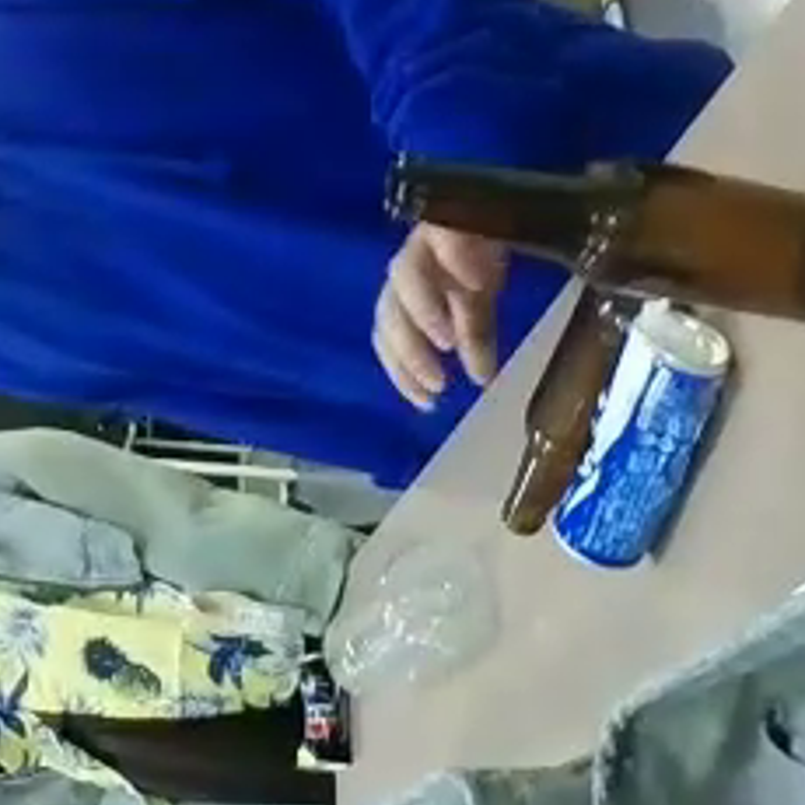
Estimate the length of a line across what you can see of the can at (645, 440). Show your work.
True size: about 5.1 cm
Edge pixels: (597, 420), (694, 460)
Size in the image = sqrt((694 - 597)^2 + (460 - 420)^2) = 105 px
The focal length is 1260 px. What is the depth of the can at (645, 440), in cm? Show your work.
Distance = focal length * true size / size in the image = 1260 * 5.1 / 105 = 61.2 cm
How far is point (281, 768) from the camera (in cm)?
140.9
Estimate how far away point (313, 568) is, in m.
1.293
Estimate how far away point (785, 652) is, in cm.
42.0
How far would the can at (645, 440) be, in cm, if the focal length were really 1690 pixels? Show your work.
Distance = focal length * true size / size in the image = 1690 * 5.1 / 105 = 82.1 cm
